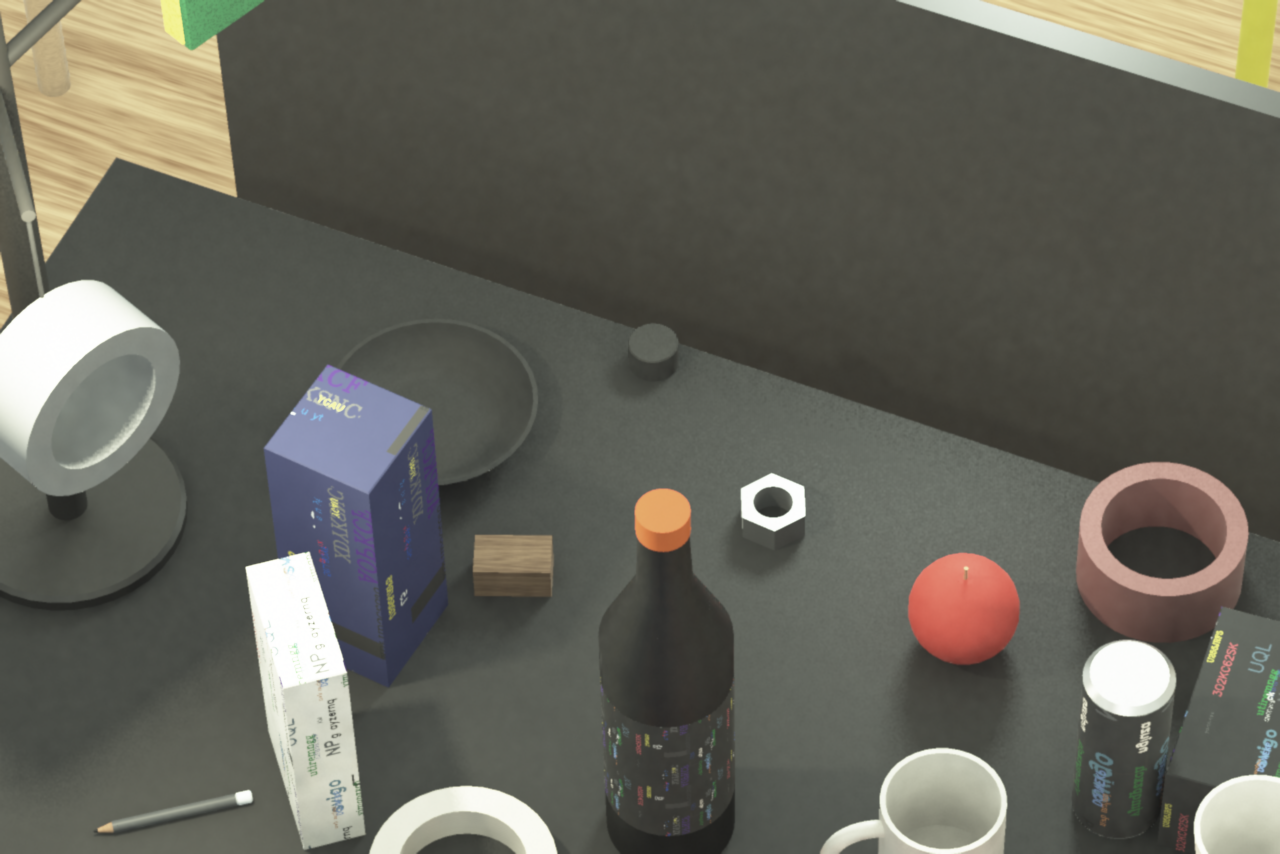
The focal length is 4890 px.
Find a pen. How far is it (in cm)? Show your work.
Pixel: (177, 812)
Edges: (93, 831), (251, 796)
Apparent span = sqrt((251 - 93)^2 + (831 - 796)^2) = 162 px
Actual span ≈ 9.5 cm
Distance from the camera = focal length * actual span / apparent span = 4890 * 9.5 / 162 = 286.8 cm
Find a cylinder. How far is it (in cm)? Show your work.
Pixel: (653, 352)
Edges: (653, 324), (653, 380)
Apparent span = 380 - 324 = 56 px
Actual span ≈ 3.6 cm
Distance from the camera = focal length * actual span / apparent span = 4890 * 3.6 / 56 = 314.4 cm
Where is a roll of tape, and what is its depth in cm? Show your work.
Pixel: (81, 386)
Edges: (9, 464), (139, 311)
Apparent span = sqrt((139 - 9)^2 + (464 - 311)^2) = 201 px
Actual span ≈ 11.0 cm
Distance from the camera = focal length * actual span / apparent span = 4890 * 11.0 / 201 = 267.6 cm
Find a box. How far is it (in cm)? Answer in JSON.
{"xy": [306, 700], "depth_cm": 276.7}
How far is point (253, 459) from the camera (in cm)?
306.3
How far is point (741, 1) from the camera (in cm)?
309.0
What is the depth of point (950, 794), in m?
2.852
